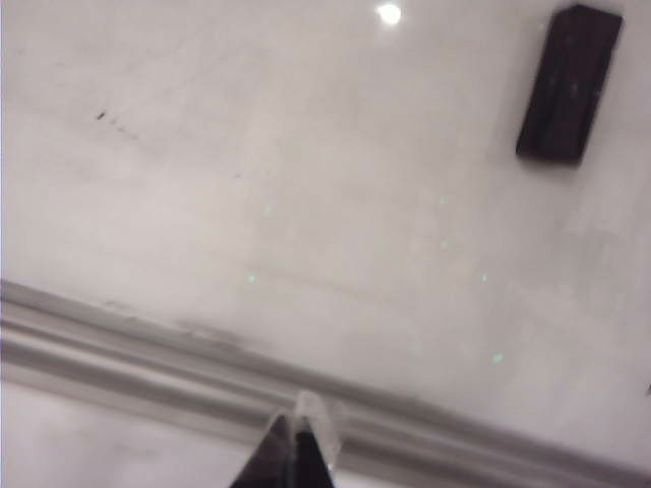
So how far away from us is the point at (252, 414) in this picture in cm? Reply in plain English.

Seen from the camera, the point at (252, 414) lies at a depth of 42.1 centimetres.

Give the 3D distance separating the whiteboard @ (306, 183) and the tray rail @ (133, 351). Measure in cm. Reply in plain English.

Measured point to point, the whiteboard @ (306, 183) and the tray rail @ (133, 351) are 21.7 centimetres apart.

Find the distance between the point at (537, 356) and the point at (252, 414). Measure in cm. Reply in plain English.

The Euclidean distance from the point at (537, 356) to the point at (252, 414) measures 27.8 centimetres.

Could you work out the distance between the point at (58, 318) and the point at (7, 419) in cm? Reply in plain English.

Measured point to point, the point at (58, 318) and the point at (7, 419) are 9.9 centimetres apart.

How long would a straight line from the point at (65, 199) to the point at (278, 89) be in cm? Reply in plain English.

The point at (65, 199) and the point at (278, 89) are 20.4 centimetres apart.

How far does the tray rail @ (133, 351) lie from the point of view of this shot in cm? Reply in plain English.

The distance between the lens and the tray rail @ (133, 351) is 41.8 centimetres.

